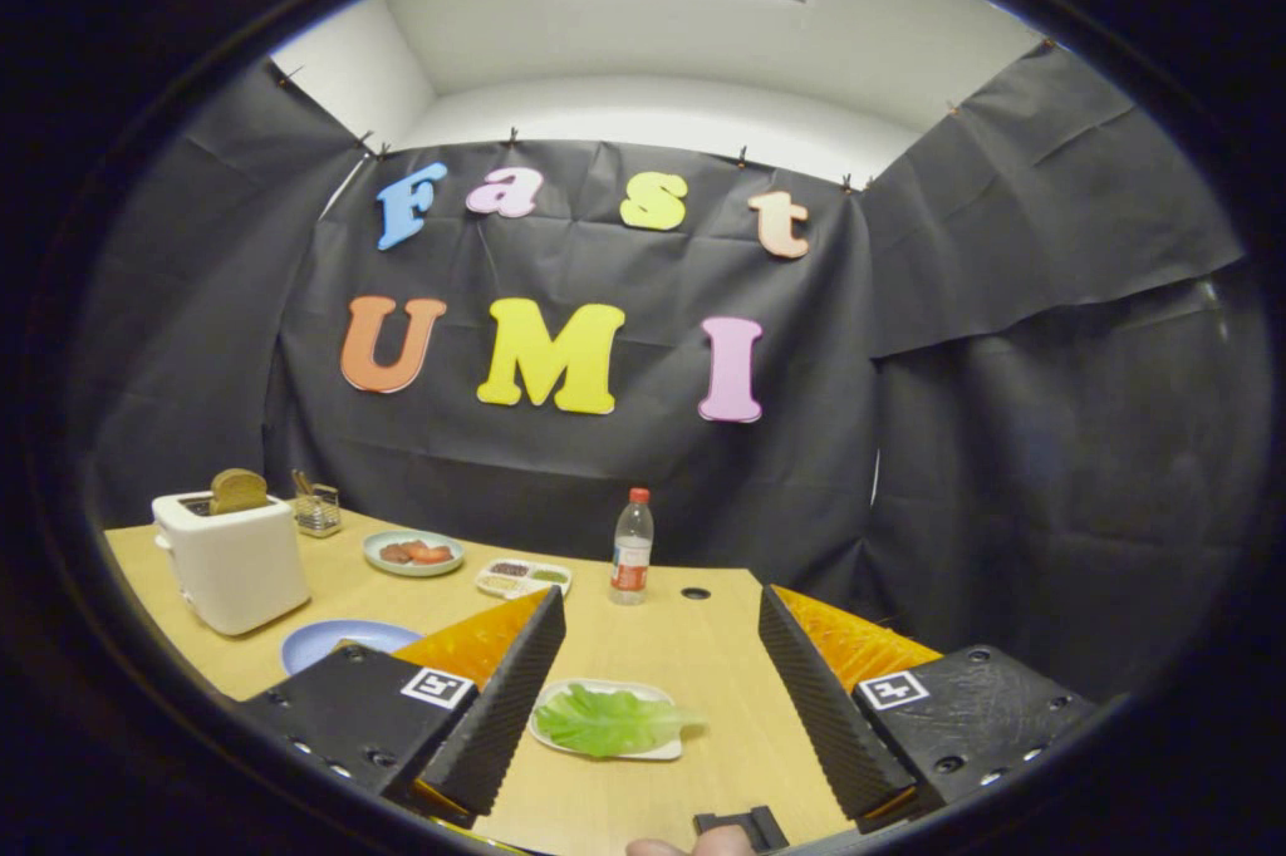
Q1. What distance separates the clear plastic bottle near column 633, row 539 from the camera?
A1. It's 24.7 inches away.

